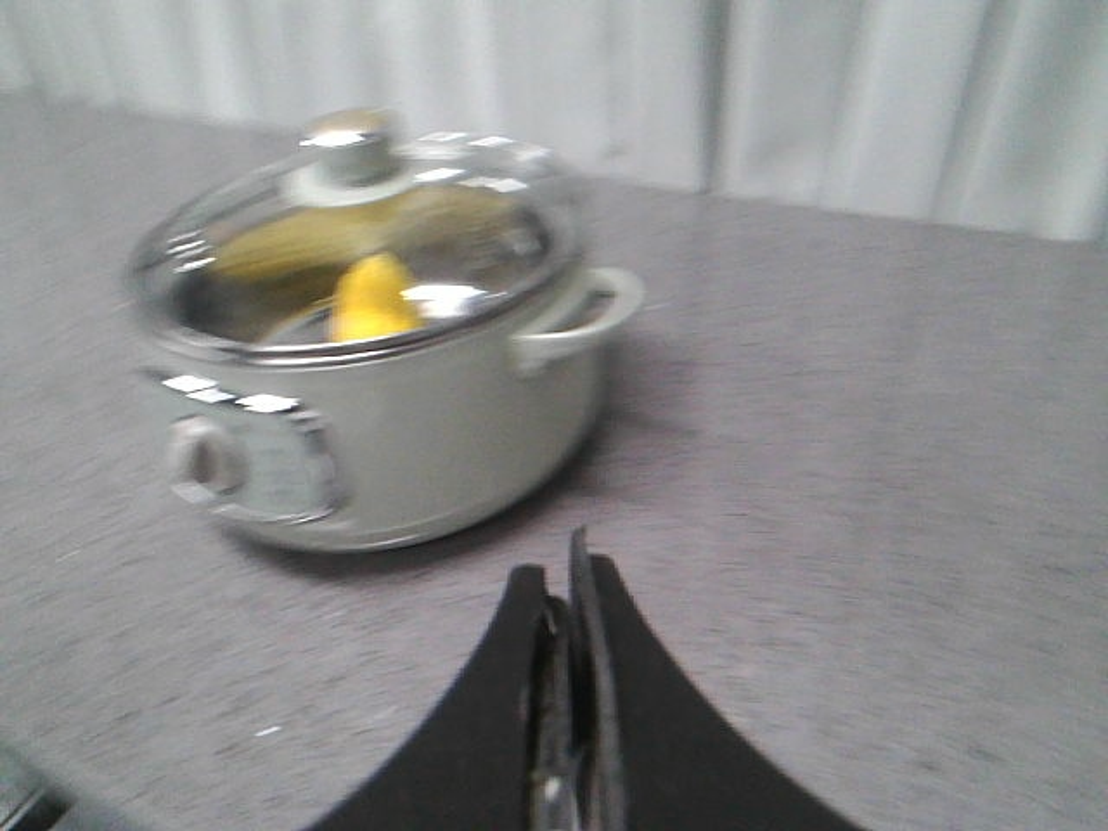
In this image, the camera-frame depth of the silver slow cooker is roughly 400 mm.
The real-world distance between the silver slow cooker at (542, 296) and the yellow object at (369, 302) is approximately 135 mm.
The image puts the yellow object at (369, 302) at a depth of 491 mm.
